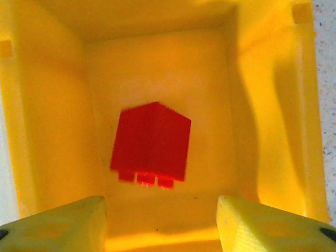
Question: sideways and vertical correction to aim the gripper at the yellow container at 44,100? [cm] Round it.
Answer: 5 left, 4 up

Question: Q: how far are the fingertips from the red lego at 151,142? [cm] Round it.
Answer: 3

